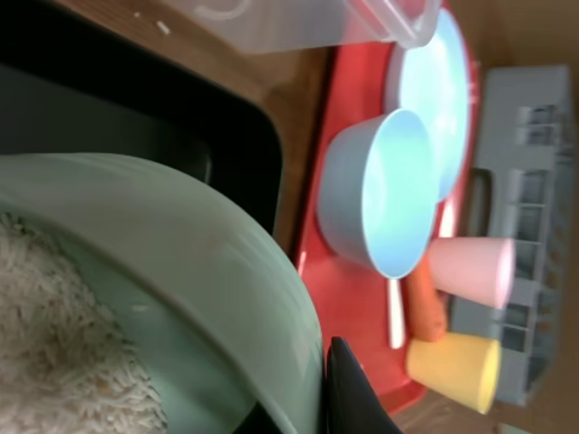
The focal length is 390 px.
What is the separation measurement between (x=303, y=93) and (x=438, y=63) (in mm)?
227

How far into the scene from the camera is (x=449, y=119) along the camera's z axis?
0.437m

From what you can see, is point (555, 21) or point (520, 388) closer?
point (520, 388)

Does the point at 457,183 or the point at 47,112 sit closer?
the point at 47,112

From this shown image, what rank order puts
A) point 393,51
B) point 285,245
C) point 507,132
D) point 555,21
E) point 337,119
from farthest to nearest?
point 555,21 → point 507,132 → point 393,51 → point 337,119 → point 285,245

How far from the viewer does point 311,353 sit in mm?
81

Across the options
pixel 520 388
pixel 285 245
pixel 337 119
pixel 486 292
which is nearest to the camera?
pixel 285 245

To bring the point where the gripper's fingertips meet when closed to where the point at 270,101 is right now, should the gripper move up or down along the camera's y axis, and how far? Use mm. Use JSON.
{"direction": "up", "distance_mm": 102}

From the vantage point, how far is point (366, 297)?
33.7cm

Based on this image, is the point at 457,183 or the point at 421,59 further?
the point at 457,183

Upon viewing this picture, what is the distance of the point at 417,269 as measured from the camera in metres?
0.378

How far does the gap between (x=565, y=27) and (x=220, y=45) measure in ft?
2.223

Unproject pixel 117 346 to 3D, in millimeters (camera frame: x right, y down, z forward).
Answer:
(-49, 37, 115)

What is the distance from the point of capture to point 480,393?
0.356 meters

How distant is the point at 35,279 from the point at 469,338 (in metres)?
0.394

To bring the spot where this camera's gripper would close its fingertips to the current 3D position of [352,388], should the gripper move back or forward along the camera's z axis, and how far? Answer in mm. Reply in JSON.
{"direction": "back", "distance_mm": 29}

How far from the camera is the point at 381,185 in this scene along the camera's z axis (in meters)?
0.325

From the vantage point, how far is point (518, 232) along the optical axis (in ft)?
1.696

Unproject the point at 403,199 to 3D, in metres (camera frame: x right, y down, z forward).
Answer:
(0.096, -0.015, 0.321)

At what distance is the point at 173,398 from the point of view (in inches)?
4.54

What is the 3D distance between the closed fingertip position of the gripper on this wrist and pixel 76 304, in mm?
68

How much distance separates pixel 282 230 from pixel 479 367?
254 mm

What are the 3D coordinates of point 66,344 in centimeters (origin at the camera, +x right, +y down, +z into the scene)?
(-6.1, 3.5, 11.2)

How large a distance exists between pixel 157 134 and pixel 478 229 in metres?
0.507

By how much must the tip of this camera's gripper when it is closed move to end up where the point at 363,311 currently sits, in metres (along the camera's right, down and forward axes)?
(0.058, 0.049, 0.243)

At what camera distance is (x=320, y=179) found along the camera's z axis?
258 mm
